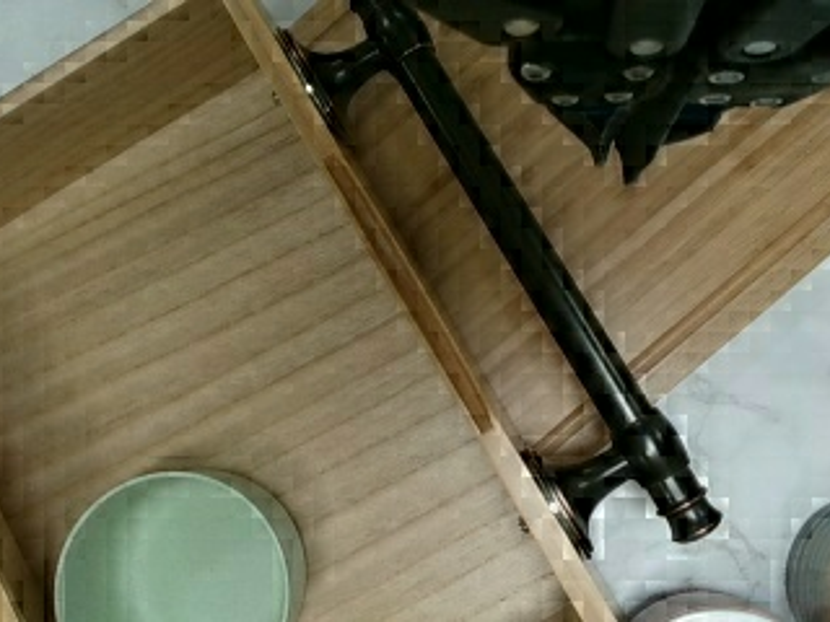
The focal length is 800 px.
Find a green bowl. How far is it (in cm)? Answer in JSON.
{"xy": [175, 550], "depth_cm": 42.1}
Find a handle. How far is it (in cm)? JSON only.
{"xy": [522, 244], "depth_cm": 36.8}
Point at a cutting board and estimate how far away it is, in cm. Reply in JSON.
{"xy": [727, 244], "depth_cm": 43.3}
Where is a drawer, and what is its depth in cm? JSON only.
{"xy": [211, 351], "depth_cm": 43.4}
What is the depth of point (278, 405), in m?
0.429
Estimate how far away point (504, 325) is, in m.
0.437
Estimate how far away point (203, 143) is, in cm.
44.4
